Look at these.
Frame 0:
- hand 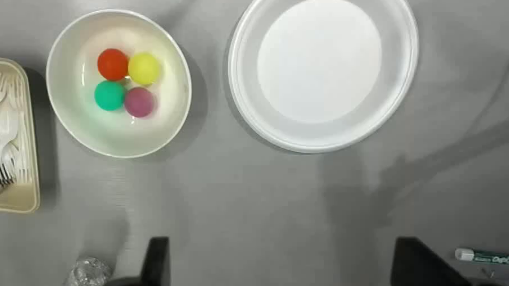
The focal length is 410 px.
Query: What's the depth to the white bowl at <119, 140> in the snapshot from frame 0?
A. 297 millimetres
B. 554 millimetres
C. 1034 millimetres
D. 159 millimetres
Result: B
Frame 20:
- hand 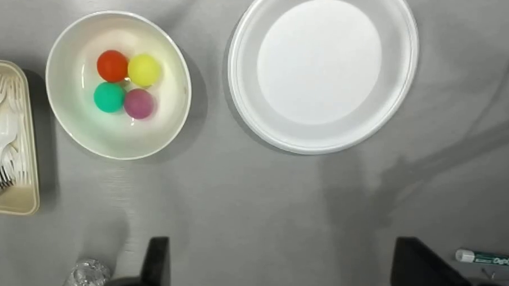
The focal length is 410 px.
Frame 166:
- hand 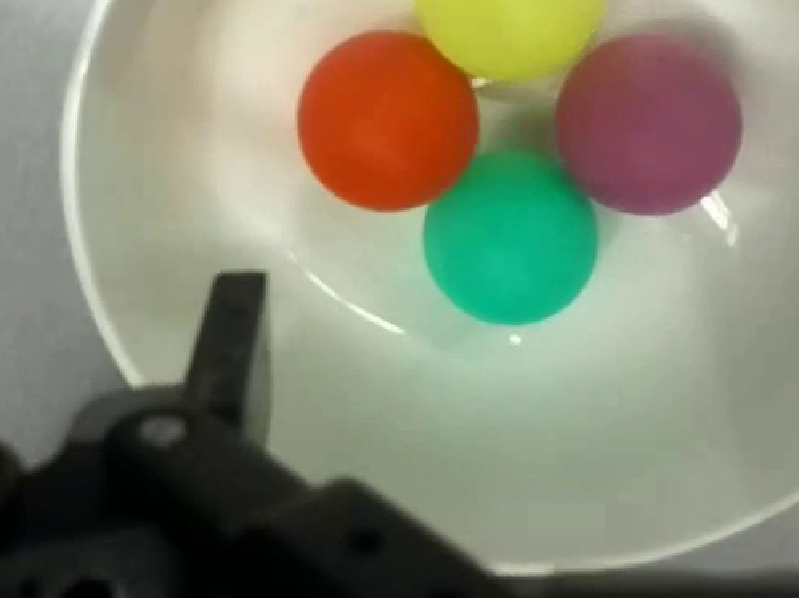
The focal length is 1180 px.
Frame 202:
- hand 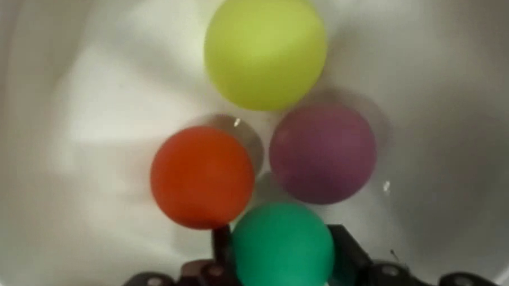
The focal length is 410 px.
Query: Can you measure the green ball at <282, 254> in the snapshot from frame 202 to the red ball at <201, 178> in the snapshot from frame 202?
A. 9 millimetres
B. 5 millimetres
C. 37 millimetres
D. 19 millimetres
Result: C
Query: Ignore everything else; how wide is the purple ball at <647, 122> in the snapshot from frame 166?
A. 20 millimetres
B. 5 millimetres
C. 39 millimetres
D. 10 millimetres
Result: C
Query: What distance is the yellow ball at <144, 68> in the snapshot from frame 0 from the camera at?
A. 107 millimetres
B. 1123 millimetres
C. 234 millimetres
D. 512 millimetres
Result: D
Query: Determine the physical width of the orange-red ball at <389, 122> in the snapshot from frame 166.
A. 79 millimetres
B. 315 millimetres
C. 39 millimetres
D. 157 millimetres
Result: C
